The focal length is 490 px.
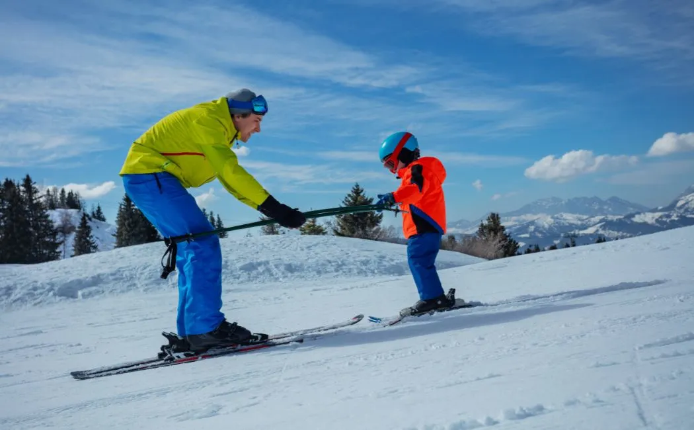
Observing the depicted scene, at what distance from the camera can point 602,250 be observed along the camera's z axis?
29.3ft

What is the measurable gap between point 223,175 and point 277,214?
49 centimetres

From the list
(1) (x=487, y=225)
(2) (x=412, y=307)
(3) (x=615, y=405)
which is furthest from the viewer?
(1) (x=487, y=225)

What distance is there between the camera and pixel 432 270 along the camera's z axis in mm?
4660

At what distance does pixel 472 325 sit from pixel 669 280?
2.18 m

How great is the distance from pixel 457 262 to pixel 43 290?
38.9 ft

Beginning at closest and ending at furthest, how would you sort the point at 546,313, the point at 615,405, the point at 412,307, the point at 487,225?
the point at 615,405 < the point at 546,313 < the point at 412,307 < the point at 487,225

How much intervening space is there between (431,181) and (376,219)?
119 ft

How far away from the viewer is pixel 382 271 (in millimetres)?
13094

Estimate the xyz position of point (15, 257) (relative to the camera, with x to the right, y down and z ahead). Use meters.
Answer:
(-33.42, 4.23, 49.91)

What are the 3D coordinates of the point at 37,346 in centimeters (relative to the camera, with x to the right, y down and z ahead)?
(-338, 144, 541)

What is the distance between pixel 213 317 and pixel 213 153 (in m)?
1.21

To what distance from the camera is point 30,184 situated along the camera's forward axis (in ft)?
219

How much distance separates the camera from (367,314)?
5.20 m

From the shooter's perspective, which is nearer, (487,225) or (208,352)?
(208,352)

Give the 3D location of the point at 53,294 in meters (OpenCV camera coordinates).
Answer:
(-6.57, 1.78, 11.09)

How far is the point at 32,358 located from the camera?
15.4ft

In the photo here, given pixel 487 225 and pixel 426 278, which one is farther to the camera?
pixel 487 225

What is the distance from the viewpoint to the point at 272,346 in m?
3.67

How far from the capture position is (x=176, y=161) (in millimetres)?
3789

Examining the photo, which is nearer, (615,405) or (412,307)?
(615,405)

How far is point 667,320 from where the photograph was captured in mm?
2490

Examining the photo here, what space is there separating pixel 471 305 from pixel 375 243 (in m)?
12.4
